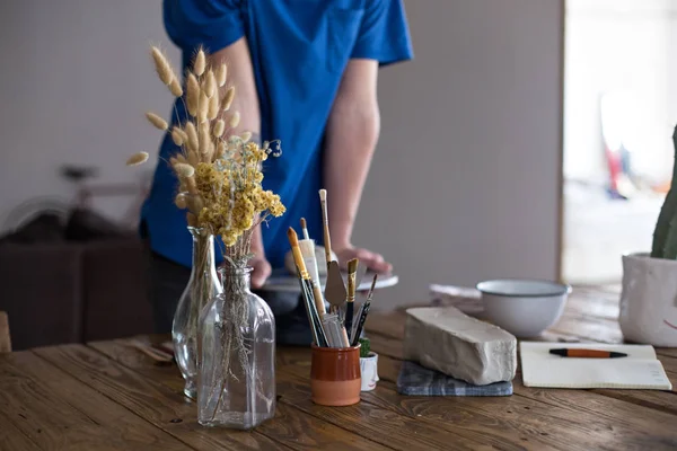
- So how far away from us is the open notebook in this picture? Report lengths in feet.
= 7.4
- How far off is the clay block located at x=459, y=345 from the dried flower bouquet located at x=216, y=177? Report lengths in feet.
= 1.7
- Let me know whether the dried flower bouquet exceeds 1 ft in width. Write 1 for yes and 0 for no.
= 0
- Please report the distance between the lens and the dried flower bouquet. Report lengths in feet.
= 6.4
